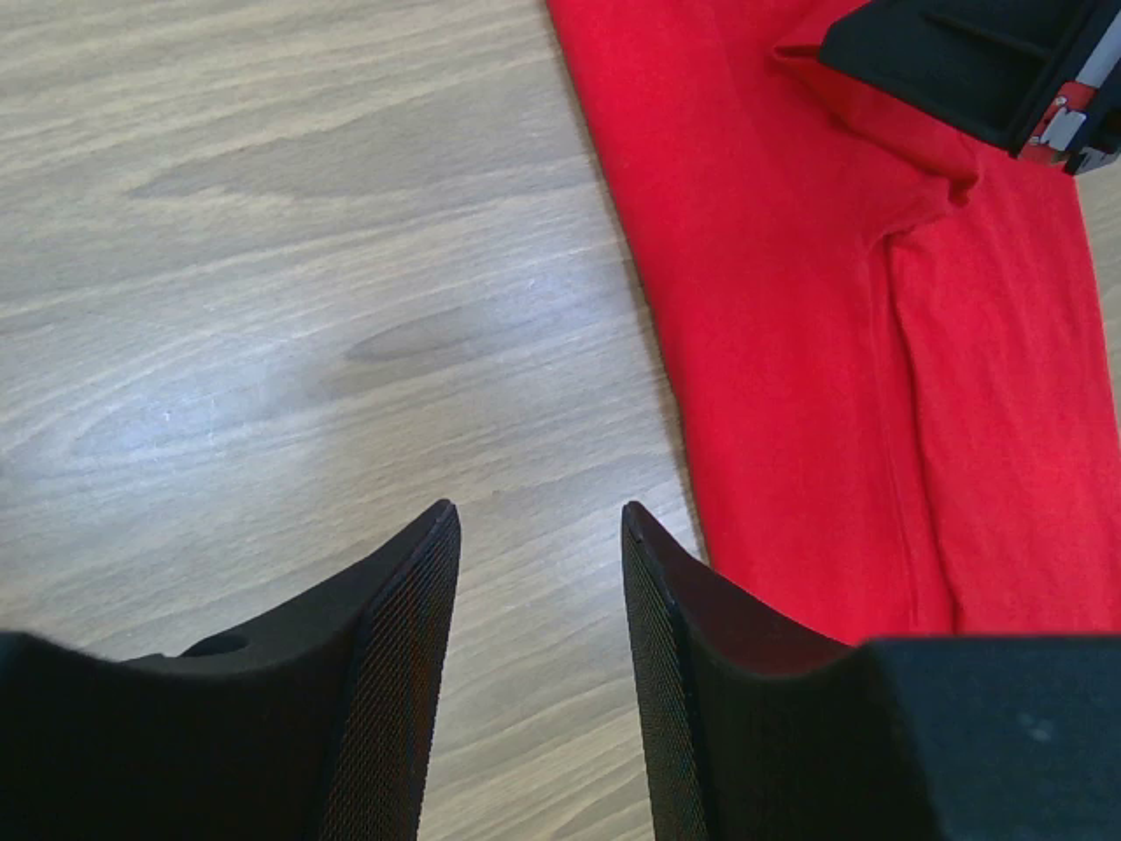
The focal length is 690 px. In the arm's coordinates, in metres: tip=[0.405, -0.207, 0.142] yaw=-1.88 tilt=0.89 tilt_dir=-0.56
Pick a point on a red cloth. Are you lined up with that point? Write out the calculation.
Red cloth: pixel (869, 284)
Going straight down, the gripper lands at: (457, 471)
Offset right in the image ≈ 0.183 m
Offset up in the image ≈ 0.079 m
Image right, in the arm's axes = (cos(yaw), sin(yaw)) = (cos(-1.88), sin(-1.88)) = (-0.304, -0.953)
Image up, in the arm's axes = (-sin(yaw), cos(yaw)) = (0.953, -0.304)
Move = offset right × image right + offset up × image up = 0.183 × (-0.304, -0.953) + 0.079 × (0.953, -0.304) = (0.020, -0.198) m
Target = tip + move = (0.405, -0.207) + (0.020, -0.198) = (0.425, -0.405) m
Distance to move = √(0.020² + (-0.198)²) = 0.199 m
Lined up (within 0.02 m)? 0.199 ≥ 0.02, so no
